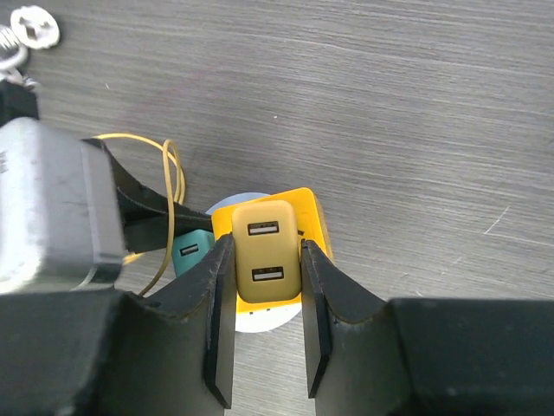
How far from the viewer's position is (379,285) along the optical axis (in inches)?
10.48

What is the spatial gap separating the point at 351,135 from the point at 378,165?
0.105 ft

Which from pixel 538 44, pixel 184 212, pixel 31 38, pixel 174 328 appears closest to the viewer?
pixel 174 328

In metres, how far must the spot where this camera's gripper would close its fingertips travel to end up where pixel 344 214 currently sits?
0.135

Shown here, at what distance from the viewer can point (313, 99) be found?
0.912ft

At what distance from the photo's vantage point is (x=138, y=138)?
0.938ft

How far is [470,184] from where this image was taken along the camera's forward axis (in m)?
0.261

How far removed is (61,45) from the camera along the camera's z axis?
306 millimetres

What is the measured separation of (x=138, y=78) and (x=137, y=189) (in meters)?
0.166

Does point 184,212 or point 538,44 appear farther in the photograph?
point 538,44

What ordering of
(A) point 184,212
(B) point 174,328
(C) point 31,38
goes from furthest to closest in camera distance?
(C) point 31,38 > (A) point 184,212 > (B) point 174,328

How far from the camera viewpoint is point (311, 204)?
184 mm

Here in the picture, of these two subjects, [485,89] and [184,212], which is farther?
[485,89]

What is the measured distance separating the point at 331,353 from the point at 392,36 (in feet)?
0.916

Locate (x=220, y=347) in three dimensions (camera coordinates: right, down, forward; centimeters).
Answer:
(-1.5, 3.7, 8.8)

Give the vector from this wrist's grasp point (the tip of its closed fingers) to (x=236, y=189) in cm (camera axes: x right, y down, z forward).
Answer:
(-3.2, -3.3, 13.2)

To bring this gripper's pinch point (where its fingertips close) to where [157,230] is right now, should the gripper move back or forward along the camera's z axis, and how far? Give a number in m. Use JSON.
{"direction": "forward", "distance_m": 0.054}

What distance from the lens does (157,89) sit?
0.964 ft

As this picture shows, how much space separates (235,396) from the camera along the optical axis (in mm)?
275

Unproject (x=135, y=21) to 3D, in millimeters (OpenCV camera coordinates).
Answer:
(-127, -166, 299)

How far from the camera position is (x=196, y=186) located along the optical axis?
287 mm

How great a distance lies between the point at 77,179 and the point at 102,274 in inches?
0.94

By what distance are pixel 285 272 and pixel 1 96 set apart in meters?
0.101

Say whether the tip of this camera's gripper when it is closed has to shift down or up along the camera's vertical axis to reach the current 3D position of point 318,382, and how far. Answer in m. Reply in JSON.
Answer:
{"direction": "down", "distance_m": 0.028}

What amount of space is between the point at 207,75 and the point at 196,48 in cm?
2.6

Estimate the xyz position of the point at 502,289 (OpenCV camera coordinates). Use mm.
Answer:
(171, 63, 256)
